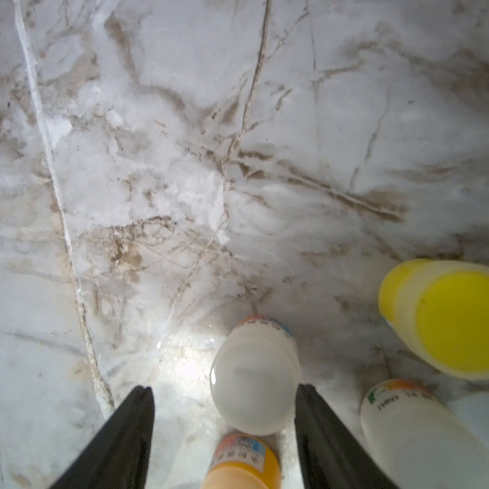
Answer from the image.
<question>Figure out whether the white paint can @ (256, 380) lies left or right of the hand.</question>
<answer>Right</answer>
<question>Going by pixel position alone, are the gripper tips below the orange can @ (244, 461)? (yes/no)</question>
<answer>No</answer>
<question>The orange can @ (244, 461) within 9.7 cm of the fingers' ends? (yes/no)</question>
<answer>Yes</answer>
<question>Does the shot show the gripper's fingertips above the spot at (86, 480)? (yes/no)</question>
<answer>Yes</answer>
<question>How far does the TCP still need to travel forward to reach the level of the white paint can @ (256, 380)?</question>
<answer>0.3 in</answer>
